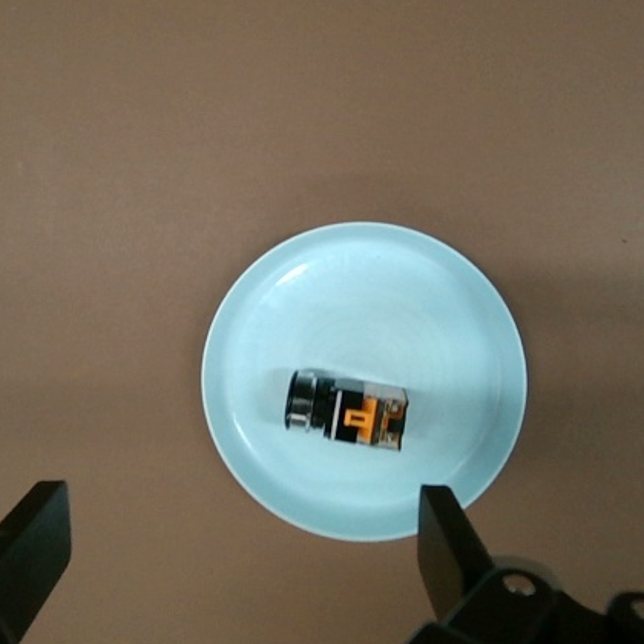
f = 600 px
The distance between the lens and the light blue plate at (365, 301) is 14 inches.
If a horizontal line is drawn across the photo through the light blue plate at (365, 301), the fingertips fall below it.
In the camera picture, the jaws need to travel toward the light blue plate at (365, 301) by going up.
